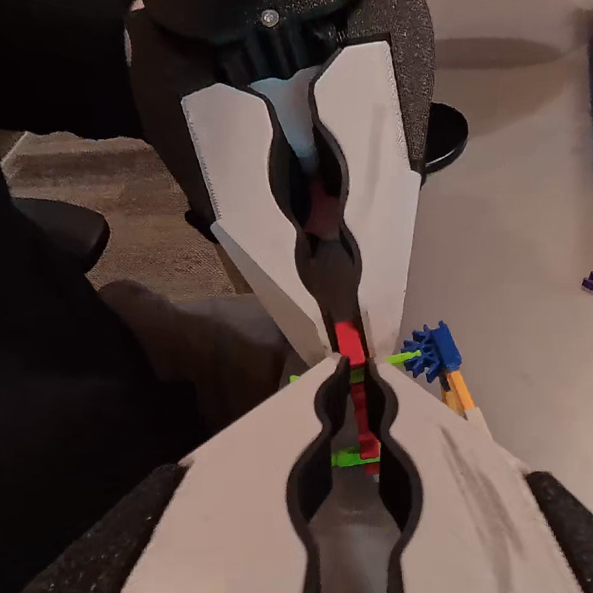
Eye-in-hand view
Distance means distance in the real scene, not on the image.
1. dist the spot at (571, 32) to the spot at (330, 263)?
22.4 cm
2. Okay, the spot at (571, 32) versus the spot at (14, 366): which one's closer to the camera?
The spot at (14, 366)
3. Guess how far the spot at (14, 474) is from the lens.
19.8 cm
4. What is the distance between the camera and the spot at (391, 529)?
17.0 cm
